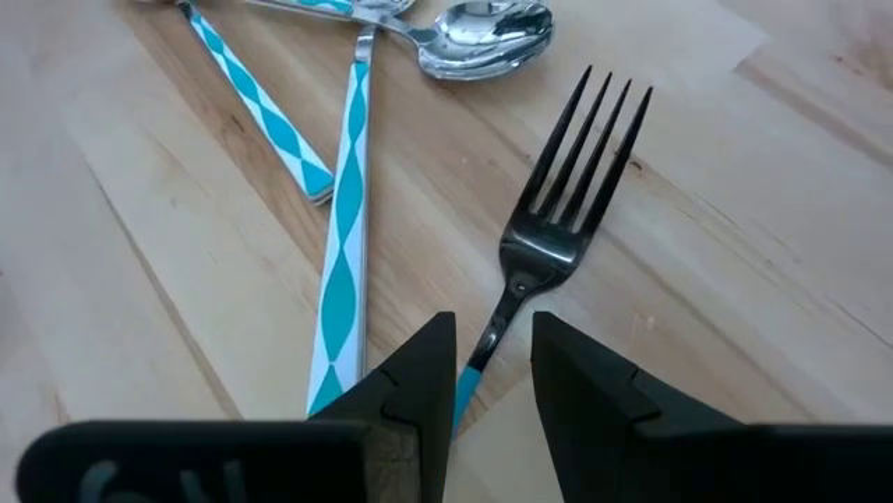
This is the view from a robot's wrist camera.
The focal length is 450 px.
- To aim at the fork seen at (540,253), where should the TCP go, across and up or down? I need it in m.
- right: 0.016 m, then up: 0.007 m
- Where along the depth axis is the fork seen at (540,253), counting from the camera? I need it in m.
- about 0.137 m
